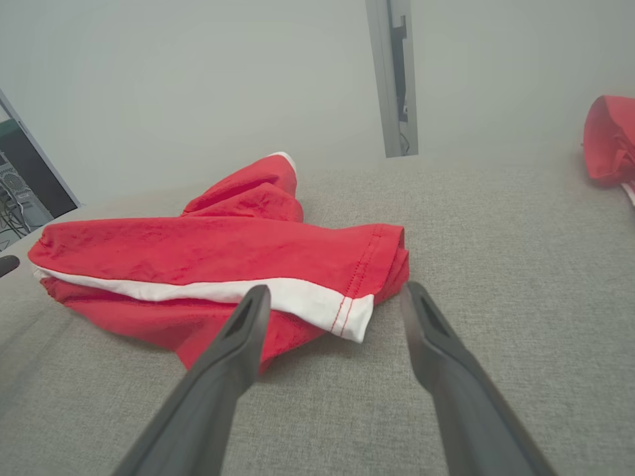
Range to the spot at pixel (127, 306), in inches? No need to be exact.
approx. 9 in
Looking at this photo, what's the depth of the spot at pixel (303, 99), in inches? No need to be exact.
approx. 27 in
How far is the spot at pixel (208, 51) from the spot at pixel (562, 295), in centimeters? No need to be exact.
approx. 75 cm
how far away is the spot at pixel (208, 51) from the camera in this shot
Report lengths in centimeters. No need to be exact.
approx. 69 cm
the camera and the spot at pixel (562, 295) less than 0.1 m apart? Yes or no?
no
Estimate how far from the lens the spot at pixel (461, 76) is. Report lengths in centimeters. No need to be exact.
approx. 60 cm
